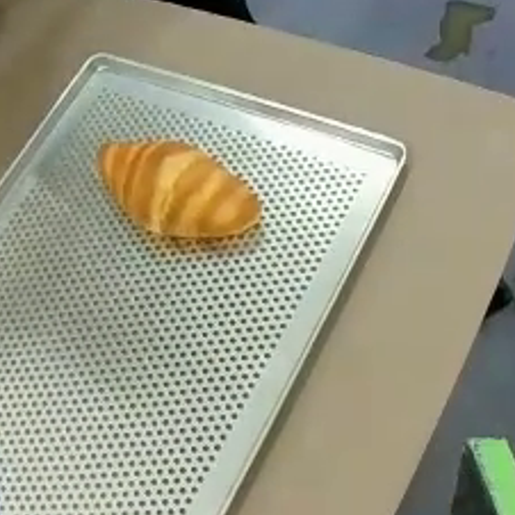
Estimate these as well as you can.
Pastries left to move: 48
1. Check whether the width of the golden croissant seen at [176, 192] is under 5.3 in. Return a boolean.
true
2. Give me the longest visible dimension of the golden croissant seen at [176, 192]. Report lengths in inches. Just the number.
4.6
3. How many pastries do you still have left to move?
You have 48 pastries left to move, so I still have 48 to go.
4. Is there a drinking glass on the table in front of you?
No, there isn't.
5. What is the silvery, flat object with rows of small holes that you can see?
It is a perforated metal baking tray.
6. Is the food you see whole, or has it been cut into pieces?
The croissant looks whole.
